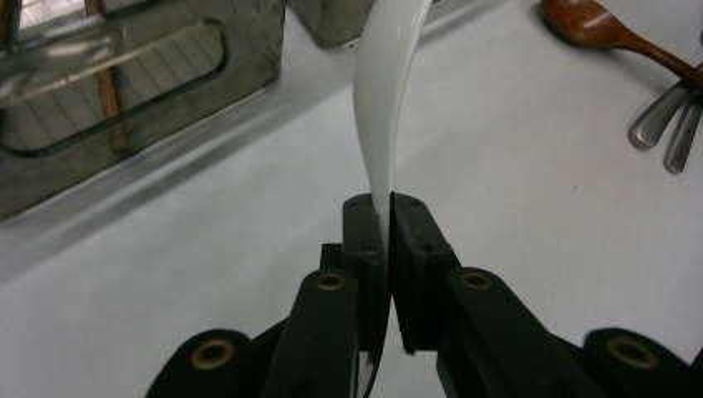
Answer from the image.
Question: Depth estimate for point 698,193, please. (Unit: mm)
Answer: 240 mm

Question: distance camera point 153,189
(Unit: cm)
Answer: 17 cm

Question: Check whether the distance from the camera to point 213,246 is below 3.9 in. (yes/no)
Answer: no

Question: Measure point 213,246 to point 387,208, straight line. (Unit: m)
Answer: 0.11 m

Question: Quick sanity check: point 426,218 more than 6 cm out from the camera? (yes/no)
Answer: yes

